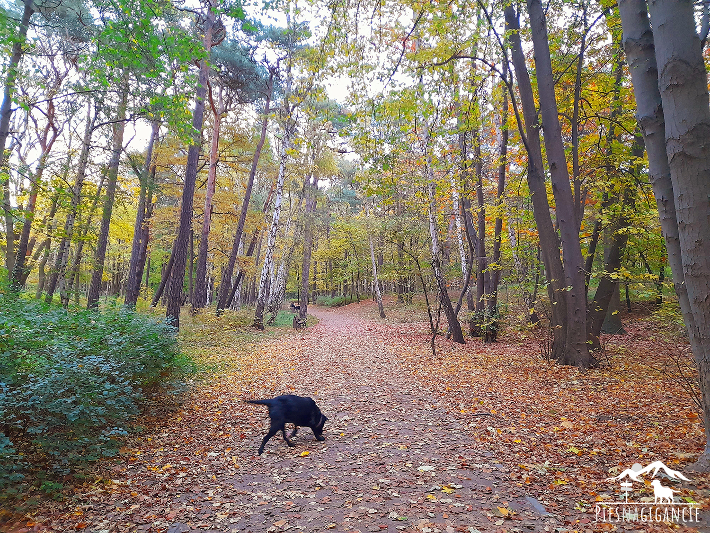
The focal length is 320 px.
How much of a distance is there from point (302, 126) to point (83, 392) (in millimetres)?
14282

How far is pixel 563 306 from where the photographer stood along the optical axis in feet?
22.7

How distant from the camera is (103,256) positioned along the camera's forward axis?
43.0 feet

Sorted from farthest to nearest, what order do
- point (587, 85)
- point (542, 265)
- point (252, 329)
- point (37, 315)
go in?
point (252, 329) → point (542, 265) → point (587, 85) → point (37, 315)

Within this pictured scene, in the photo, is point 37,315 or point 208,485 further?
point 37,315

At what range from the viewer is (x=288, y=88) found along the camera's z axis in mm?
14422

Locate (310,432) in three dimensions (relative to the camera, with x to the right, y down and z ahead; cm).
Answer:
(-66, 246, 473)

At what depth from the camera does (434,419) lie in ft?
16.2

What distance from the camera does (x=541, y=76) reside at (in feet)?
22.3

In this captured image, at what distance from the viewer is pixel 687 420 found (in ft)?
12.9

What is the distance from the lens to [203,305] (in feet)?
51.4

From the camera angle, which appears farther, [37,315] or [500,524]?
[37,315]

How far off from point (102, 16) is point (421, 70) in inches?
226

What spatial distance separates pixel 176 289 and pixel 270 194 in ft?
36.3

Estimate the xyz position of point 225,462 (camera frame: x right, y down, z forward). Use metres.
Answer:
(-1.57, 2.37, 3.88)

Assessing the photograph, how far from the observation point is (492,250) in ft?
42.2

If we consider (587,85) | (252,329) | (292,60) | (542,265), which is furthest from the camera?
(252,329)

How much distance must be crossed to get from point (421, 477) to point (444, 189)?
899cm

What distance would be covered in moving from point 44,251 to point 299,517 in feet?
45.8

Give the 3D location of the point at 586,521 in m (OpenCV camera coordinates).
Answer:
(1.83, 2.02, 2.53)

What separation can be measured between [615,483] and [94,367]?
5.51 m

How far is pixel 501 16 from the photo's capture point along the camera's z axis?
8.26 meters

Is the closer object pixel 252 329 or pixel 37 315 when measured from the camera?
pixel 37 315
